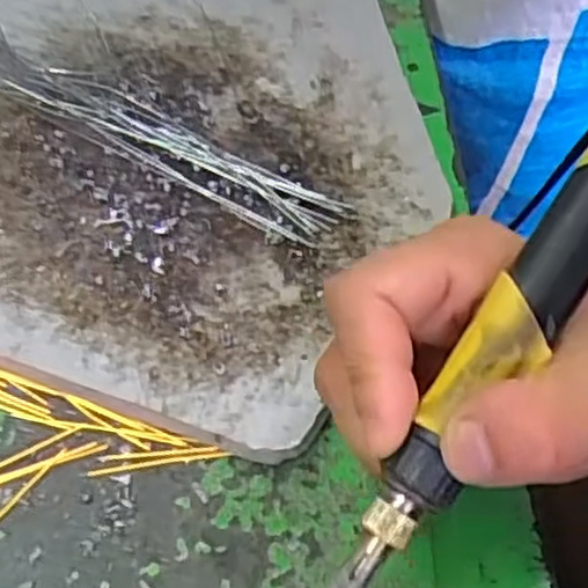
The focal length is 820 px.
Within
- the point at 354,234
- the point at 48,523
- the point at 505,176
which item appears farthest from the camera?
the point at 505,176

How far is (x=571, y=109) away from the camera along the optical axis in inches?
27.02

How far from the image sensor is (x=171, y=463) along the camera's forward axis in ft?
0.82

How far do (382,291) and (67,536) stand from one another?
11.5 centimetres

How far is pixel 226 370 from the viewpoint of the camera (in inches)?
10.13

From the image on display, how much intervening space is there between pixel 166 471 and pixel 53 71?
0.599 feet

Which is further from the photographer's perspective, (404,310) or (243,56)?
(243,56)

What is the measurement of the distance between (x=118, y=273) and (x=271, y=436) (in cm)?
8.1

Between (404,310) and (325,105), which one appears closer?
(404,310)

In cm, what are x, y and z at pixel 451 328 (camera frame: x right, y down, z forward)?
(4.0, 0.9, 21.1)

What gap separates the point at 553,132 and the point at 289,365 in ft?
1.70

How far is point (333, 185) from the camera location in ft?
1.03

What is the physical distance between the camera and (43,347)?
0.26 m

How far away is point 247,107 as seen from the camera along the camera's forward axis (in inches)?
13.41

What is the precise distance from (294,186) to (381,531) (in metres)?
0.15

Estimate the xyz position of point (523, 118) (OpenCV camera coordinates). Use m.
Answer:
(0.187, -0.142, 0.691)

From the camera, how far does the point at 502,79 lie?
66.8cm

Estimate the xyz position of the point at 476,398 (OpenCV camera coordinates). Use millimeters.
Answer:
(40, 23, 184)

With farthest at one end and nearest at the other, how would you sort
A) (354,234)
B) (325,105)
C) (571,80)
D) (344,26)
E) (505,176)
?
(505,176) → (571,80) → (344,26) → (325,105) → (354,234)

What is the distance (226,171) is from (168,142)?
2.7 centimetres

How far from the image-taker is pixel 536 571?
0.23 m

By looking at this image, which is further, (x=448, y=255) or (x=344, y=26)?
(x=344, y=26)

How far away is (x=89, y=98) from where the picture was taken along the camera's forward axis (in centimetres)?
32.8
